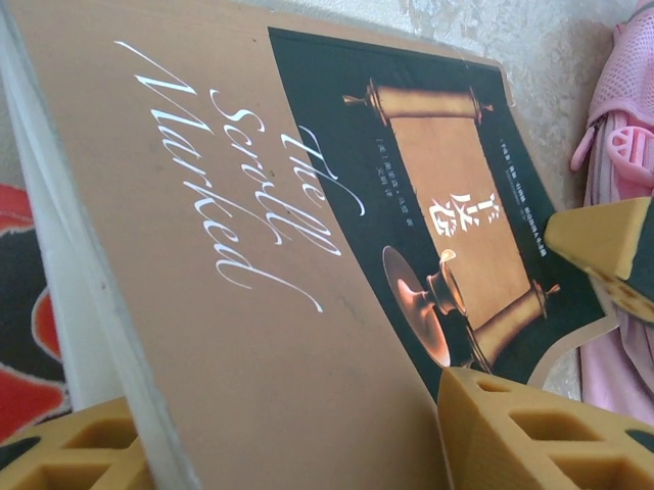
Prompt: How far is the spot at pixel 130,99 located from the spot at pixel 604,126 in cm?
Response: 28.2 cm

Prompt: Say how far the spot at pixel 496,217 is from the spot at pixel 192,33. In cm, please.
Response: 13.6 cm

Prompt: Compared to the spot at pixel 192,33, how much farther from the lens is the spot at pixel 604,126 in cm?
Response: 13.8 cm

